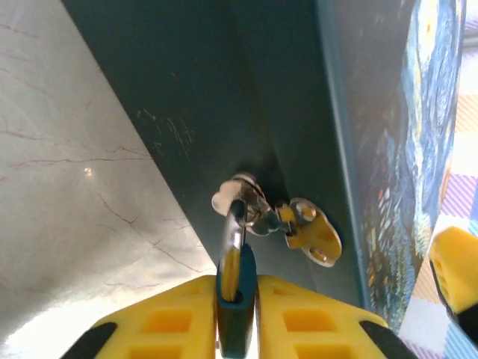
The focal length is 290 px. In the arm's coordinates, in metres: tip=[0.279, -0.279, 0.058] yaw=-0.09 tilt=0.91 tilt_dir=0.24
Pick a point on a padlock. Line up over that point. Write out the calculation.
Padlock: pixel (233, 254)
Where the gripper would land: (161, 257)
Gap right in the picture ~ -0.014 m (measured parallel to the ground, though from here the point appears right of the landing spot)
Gap up in the picture ~ 0.020 m
Picture right, in the arm's axes = (cos(yaw), sin(yaw)) = (cos(-0.09), sin(-0.09)) = (0.996, -0.090)
Picture up, in the arm's axes = (-sin(yaw), cos(yaw)) = (0.090, 0.996)
Move = gap right * picture right + gap up * picture up = -0.014 * (0.996, -0.090) + 0.020 * (0.090, 0.996) = (-0.012, 0.021) m
Goal = tip + move = (0.279, -0.279) + (-0.012, 0.021) = (0.267, -0.258) m
Distance to move = sqrt((-0.012)**2 + 0.021**2) = 0.024 m
Lined up to begin with (within 0.02 m)? 0.024 >= 0.02, so no
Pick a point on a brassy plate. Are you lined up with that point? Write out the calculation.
Brassy plate: pixel (312, 233)
Where the gripper would land: (161, 257)
Gap right in the picture ~ -0.003 m
Gap up in the picture ~ 0.026 m
Picture right, in the arm's axes = (cos(yaw), sin(yaw)) = (cos(-0.09), sin(-0.09)) = (0.996, -0.090)
Picture up, in the arm's axes = (-sin(yaw), cos(yaw)) = (0.090, 0.996)
Move = gap right * picture right + gap up * picture up = -0.003 * (0.996, -0.090) + 0.026 * (0.090, 0.996) = (-0.001, 0.026) m
Goal = tip + move = (0.279, -0.279) + (-0.001, 0.026) = (0.278, -0.253) m
Distance to move = sqrt((-0.001)**2 + 0.026**2) = 0.026 m
Lined up (within 0.02 m)? 0.026 >= 0.02, so no
